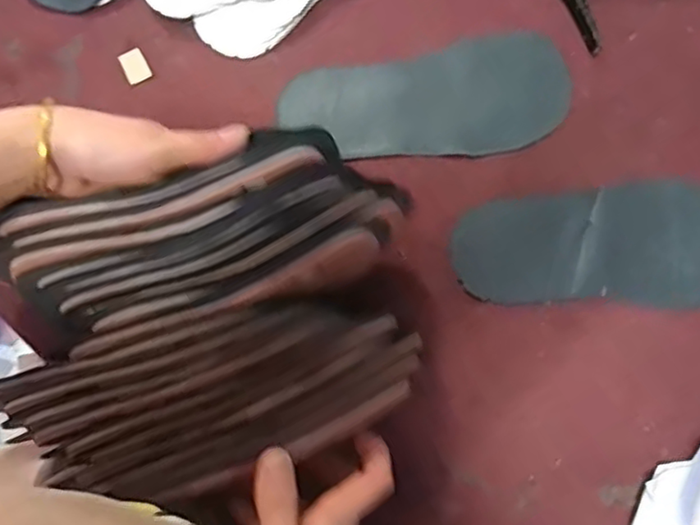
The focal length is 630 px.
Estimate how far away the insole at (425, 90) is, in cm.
51.5
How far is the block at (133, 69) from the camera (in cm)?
53.4
